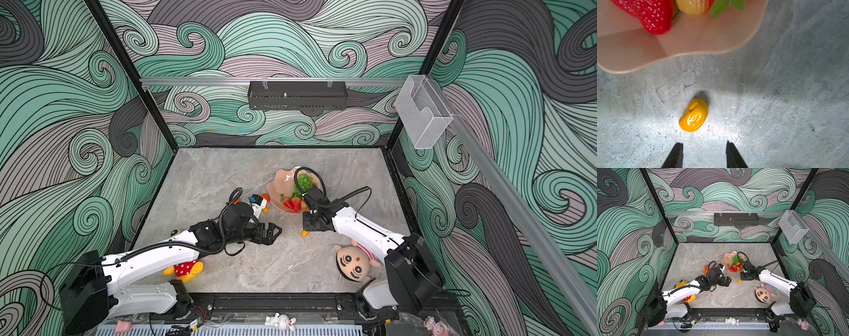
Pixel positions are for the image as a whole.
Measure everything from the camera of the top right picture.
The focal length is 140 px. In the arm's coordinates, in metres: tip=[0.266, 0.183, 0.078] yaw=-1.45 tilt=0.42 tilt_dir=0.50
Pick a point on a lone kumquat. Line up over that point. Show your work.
Lone kumquat: at (694, 115)
Where the gripper would land: (711, 111)
Error right in the picture ≈ -0.017 m
Error up in the picture ≈ 0.002 m
Picture right, in the arm's axes = (cos(yaw), sin(yaw)) = (cos(-1.45), sin(-1.45)) = (0.121, -0.993)
Picture up, in the arm's axes = (-sin(yaw), cos(yaw)) = (0.993, 0.121)
Move = error right × picture right + error up × picture up = -0.017 × (0.121, -0.993) + 0.002 × (0.993, 0.121) = (0.000, 0.017) m
Target = tip + move = (0.266, 0.183) + (0.000, 0.017) = (0.266, 0.200) m
Distance to move = √(0.000² + 0.017²) = 0.017 m
Lined up before moving (within 0.02 m)? 0.017 < 0.02, so yes
